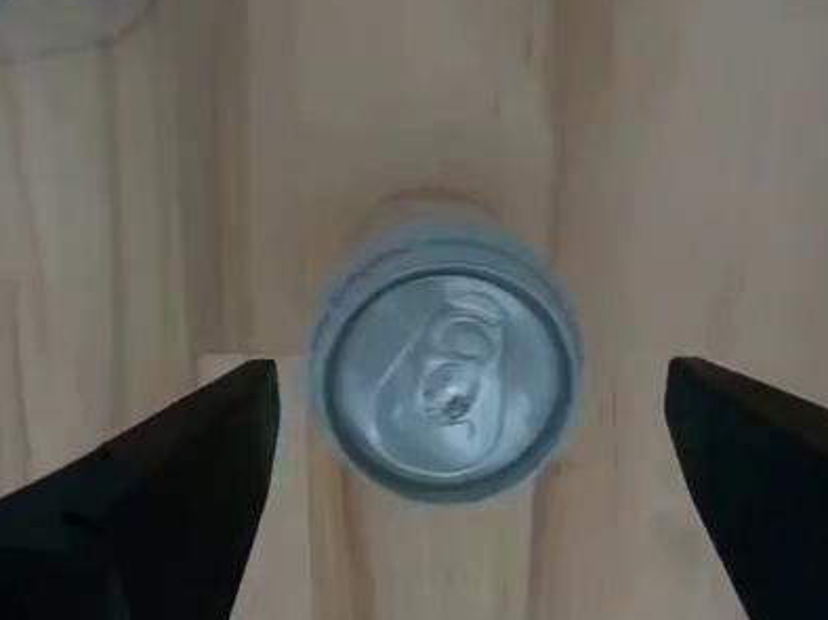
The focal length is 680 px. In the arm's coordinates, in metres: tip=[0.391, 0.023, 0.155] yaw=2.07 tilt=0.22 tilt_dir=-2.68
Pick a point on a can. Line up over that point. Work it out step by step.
Can: pixel (444, 364)
Going straight down, the gripper lands at: (451, 343)
Gap right in the picture ~ -0.001 m
Gap up in the picture ~ -0.004 m
Picture right, in the arm's axes = (cos(yaw), sin(yaw)) = (cos(2.07), sin(2.07)) = (-0.479, 0.878)
Picture up, in the arm's axes = (-sin(yaw), cos(yaw)) = (-0.878, -0.479)
Move = gap right * picture right + gap up * picture up = -0.001 * (-0.479, 0.878) + (-0.004) * (-0.878, -0.479) = (0.004, 0.001) m
Target = tip + move = (0.391, 0.023) + (0.004, 0.001) = (0.395, 0.024) m
Length of the move = sqrt(0.004**2 + 0.001**2) = 0.004 m
Already lined up (within 0.02 m)? 0.004 < 0.02, so yes
